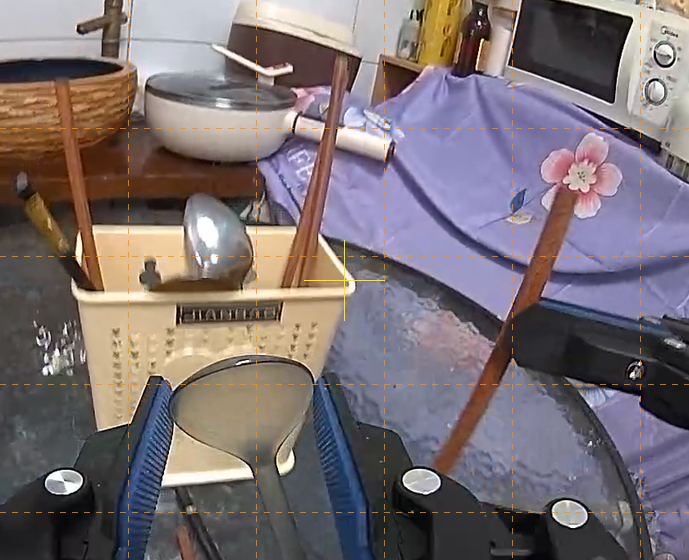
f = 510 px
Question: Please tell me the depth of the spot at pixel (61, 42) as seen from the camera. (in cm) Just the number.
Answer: 91.3

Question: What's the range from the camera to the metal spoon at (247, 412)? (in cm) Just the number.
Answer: 12.8

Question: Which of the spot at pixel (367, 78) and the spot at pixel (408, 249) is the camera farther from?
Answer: spot at pixel (367, 78)

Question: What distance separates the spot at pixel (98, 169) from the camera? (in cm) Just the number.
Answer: 72.8

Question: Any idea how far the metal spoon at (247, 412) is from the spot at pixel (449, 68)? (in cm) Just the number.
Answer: 121.4

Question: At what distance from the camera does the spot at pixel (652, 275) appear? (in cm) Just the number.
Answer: 69.4

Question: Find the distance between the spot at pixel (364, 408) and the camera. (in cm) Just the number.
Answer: 40.8

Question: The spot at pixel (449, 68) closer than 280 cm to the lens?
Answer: yes

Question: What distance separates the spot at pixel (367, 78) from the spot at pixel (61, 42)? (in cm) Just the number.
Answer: 82.6

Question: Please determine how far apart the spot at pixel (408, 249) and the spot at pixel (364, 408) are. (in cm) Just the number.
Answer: 48.9

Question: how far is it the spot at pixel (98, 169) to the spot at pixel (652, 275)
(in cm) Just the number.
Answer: 90.6

